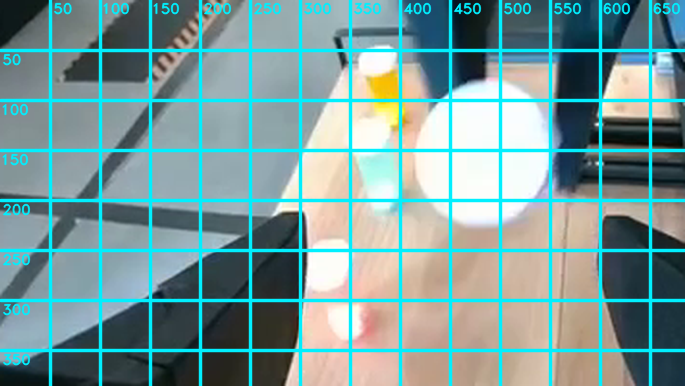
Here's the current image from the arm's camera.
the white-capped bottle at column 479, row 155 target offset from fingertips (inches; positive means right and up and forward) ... [0.2, 0.2, 1.1]
